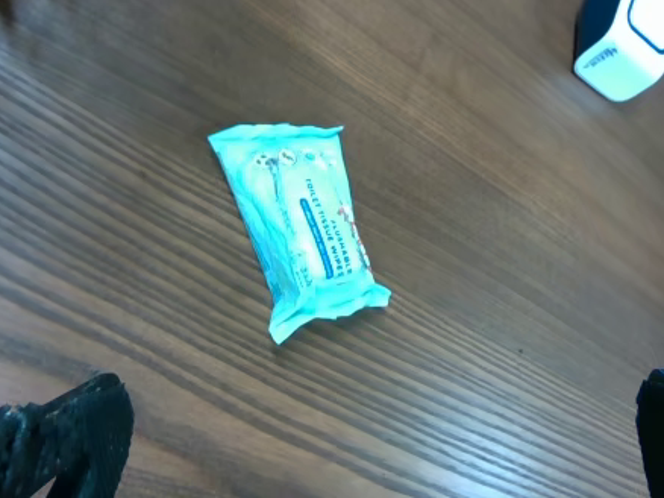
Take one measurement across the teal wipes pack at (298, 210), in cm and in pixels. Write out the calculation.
Physical size ≈ 12.0 cm
Edge pixels: (271, 124), (333, 318)
Apparent size = √((333 - 271)² + (318 - 124)²) = 204 px
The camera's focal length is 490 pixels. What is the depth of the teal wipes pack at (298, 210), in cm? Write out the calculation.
Depth = focal length × physical size / apparent size = 490 × 12.0 / 204 = 28.8 cm
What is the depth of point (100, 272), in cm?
24.7
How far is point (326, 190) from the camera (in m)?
0.29
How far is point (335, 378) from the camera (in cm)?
29.9
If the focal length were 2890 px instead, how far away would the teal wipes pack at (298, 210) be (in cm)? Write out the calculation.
Depth = focal length × physical size / apparent size = 2890 × 12.0 / 204 = 170.0 cm
